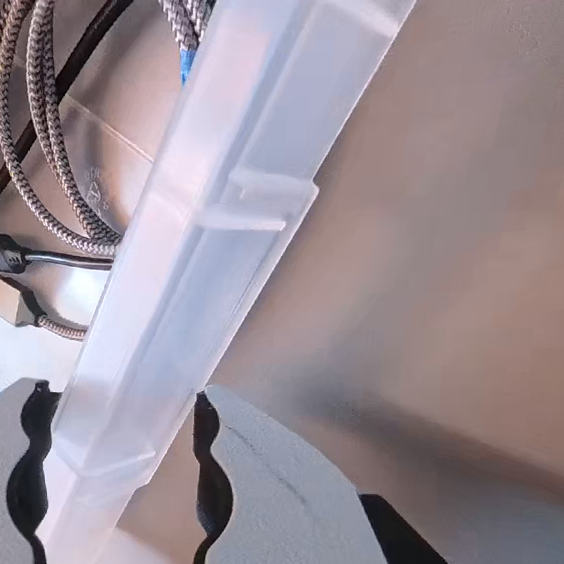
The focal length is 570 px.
So how far away from us is the point at column 491, row 51 in this picture in centimeters? -> 12.6
Find the distance between the point at column 301, row 396 and the point at column 299, row 110. (in centimeters) -> 6.5
Let me know whether the point at column 393, row 244 is farther from the camera than 8.8 cm. -> yes
From the camera, how far is the point at column 426, row 445 in centimeters? -> 12.9
